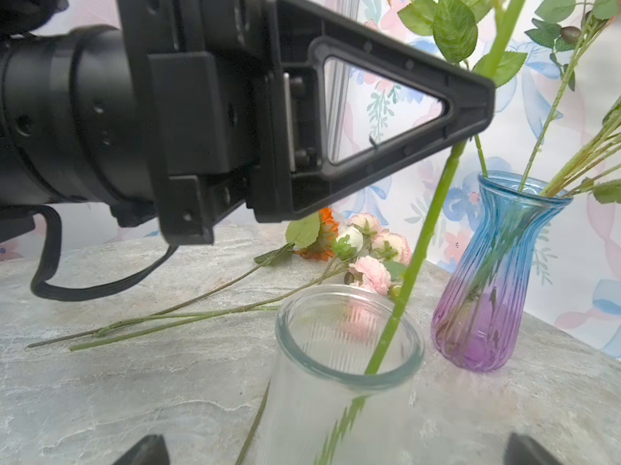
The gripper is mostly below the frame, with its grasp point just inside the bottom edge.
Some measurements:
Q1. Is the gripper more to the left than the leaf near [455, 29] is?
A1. Yep

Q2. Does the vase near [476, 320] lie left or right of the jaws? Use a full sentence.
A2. For alignment with the vase near [476, 320], the direction of travel is right.

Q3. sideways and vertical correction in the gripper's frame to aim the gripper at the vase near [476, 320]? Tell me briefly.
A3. It's 177 mm to the right and 186 mm down.

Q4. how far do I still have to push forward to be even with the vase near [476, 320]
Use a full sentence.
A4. The gripper's remaining advance to be level with the vase near [476, 320] is 297 mm.

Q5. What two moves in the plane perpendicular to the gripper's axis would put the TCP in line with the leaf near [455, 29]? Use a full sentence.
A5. The gripper should go 122 mm to the right and 111 mm up.

